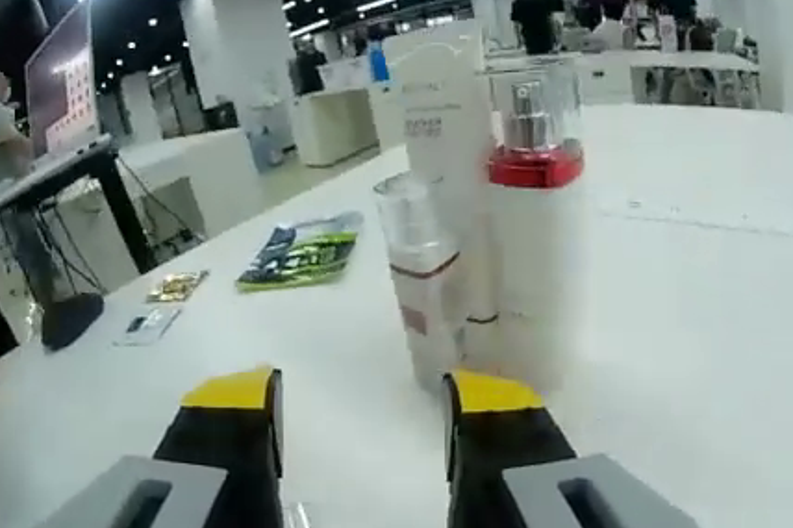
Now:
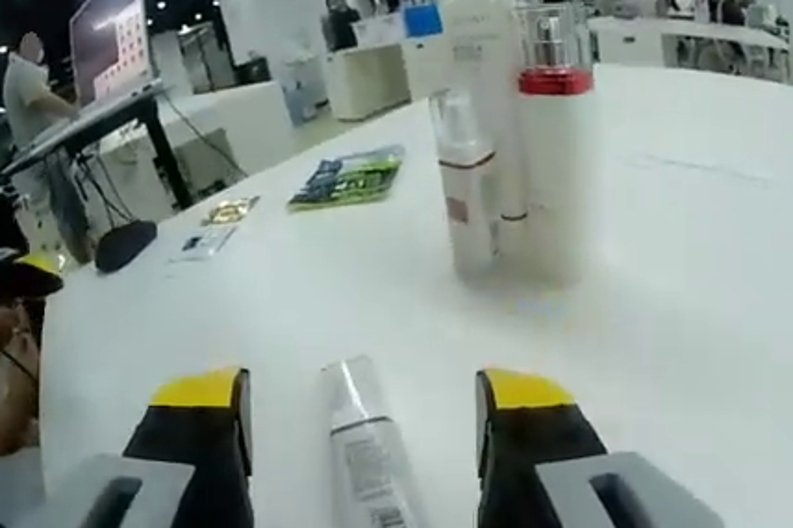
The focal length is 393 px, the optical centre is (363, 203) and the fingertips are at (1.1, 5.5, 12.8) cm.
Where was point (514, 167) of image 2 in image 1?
[482, 265]
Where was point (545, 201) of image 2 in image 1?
[521, 307]
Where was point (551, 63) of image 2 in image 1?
[530, 145]
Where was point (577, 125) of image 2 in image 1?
[564, 221]
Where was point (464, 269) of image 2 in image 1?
[425, 379]
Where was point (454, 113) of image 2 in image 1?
[408, 209]
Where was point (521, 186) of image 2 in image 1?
[491, 286]
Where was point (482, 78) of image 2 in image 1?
[442, 160]
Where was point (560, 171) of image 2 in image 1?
[539, 273]
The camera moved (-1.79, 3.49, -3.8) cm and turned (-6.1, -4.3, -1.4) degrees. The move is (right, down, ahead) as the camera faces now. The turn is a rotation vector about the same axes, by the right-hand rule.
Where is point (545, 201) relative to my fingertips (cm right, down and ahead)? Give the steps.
Match in image 1: (521, 307)
Lens distortion: too large to triangulate
Depth ~ 21.0 cm
Right of the camera ~ 10.5 cm
Down from the camera ~ -0.1 cm
Offset = (right, down, depth) - fingertips = (10.5, -0.1, 21.0) - (1.1, 5.5, 12.8) = (9.4, -5.6, 8.2) cm
If I closed now, would that point be between the fingertips? no
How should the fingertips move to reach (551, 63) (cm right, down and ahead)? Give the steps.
Match in image 1: (530, 145)
Lens distortion: too large to triangulate
Depth ~ 17.7 cm
Right of the camera ~ 9.7 cm
Down from the camera ~ -7.2 cm
Offset = (right, down, depth) - fingertips = (9.7, -7.2, 17.7) - (1.1, 5.5, 12.8) = (8.6, -12.7, 4.9) cm
If I closed now, would that point be between the fingertips? no
